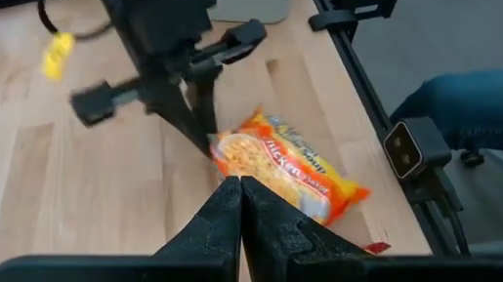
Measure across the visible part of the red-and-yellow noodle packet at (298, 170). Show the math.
True span: about 13.3 cm
Opposite edges: (224, 132), (356, 201)
Apparent span = sqrt((356 - 224)^2 + (201 - 132)^2) = 149 px
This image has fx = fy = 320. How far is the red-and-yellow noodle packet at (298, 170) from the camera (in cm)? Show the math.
Depth = focal length * true span / apparent span = 320 * 13.3 / 149 = 28.6 cm
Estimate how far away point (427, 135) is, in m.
0.267
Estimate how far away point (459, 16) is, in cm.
145.9
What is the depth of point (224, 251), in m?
0.060
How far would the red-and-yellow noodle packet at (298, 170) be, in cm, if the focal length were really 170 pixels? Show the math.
Depth = focal length * true span / apparent span = 170 * 13.3 / 149 = 15.2 cm
